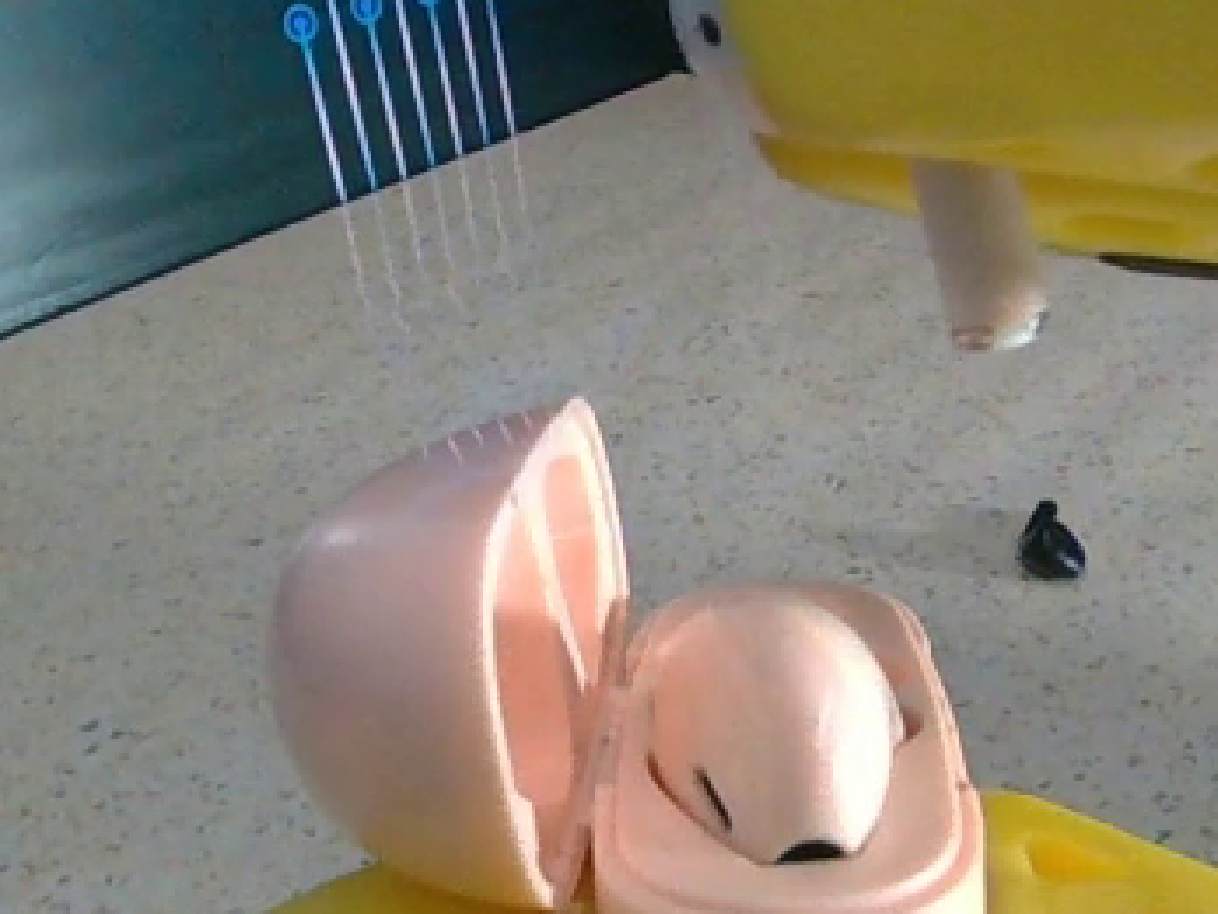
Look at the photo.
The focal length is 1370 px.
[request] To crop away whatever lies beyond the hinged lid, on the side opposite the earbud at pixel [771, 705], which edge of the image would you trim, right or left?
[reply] left
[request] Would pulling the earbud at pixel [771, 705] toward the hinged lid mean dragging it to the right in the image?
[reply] no
